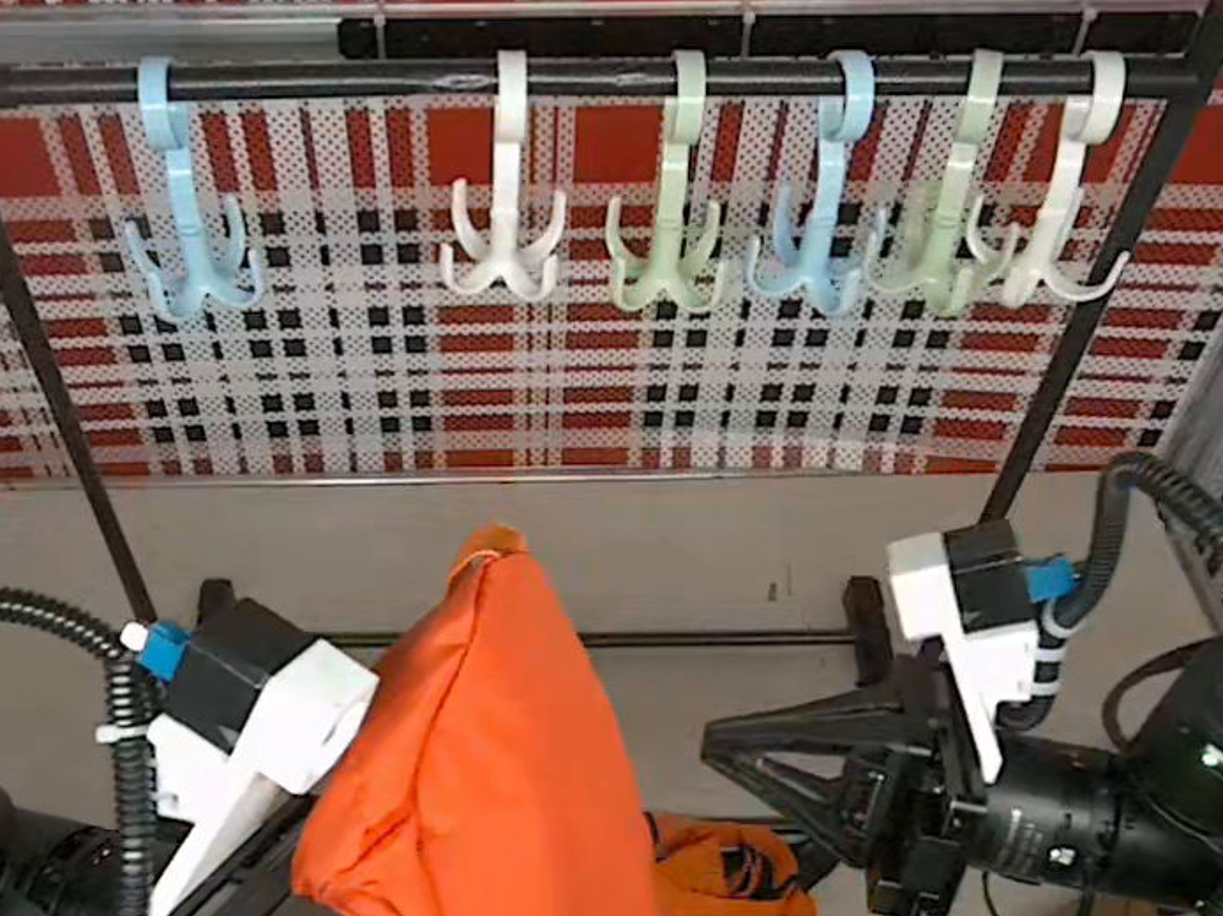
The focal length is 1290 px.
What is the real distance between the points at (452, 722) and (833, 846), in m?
0.22
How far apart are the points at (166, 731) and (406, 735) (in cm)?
6.5
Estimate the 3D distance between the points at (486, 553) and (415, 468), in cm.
91.3
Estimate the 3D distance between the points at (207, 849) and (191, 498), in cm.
97.0
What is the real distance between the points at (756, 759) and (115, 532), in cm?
50.2
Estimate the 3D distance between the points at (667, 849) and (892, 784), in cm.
46.4
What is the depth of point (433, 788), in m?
0.37
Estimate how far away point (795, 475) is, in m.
1.28
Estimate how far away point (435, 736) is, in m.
0.37
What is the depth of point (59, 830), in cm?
41.3
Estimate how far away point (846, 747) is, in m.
0.50
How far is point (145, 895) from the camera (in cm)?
35.8
